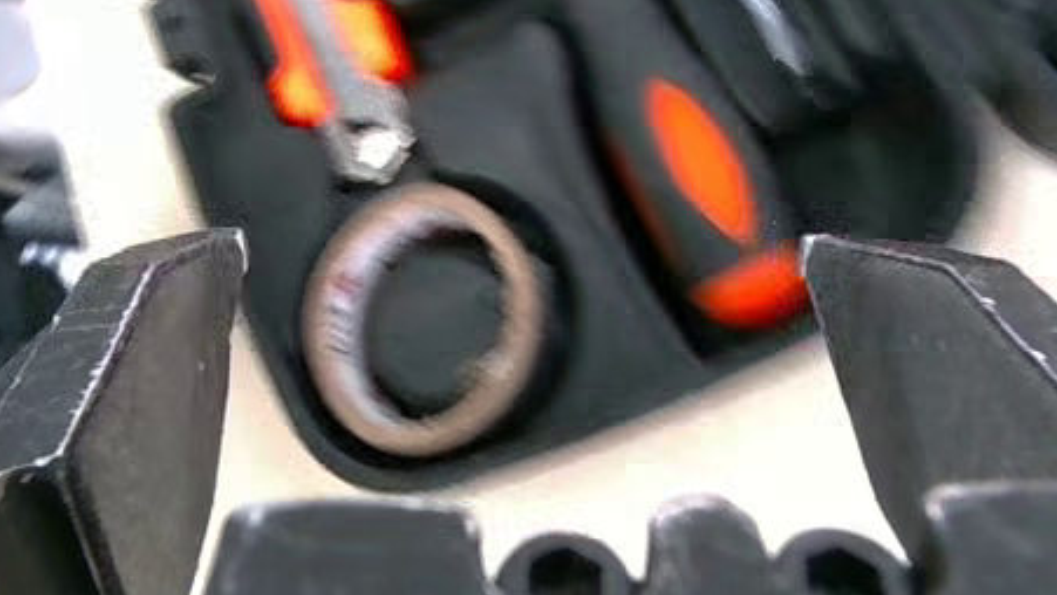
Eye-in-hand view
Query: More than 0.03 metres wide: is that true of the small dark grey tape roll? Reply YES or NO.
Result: YES.
